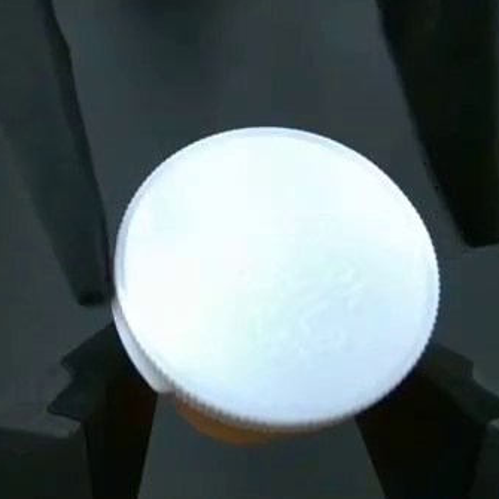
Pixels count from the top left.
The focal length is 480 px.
The white cap near x=277, y=262 measures 4.2cm across.
